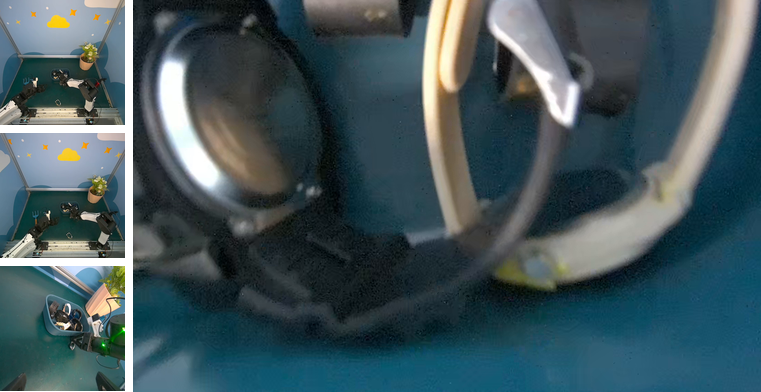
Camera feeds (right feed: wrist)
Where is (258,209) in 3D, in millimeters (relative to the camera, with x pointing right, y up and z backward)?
(-32, -2, -75)

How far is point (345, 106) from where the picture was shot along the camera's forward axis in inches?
4.21

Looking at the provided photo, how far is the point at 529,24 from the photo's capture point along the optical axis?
0.057 metres

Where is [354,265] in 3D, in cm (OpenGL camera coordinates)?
(-1.6, -1.1, -7.7)

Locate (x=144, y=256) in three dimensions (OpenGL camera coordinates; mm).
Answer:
(-46, -9, -66)

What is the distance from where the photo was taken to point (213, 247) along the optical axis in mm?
70

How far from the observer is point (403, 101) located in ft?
0.348

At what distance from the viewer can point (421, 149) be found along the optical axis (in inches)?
4.19

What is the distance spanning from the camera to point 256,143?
0.080 meters

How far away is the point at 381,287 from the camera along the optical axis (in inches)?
2.90

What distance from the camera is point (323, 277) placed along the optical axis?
73 millimetres

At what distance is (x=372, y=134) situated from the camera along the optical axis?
4.21 inches
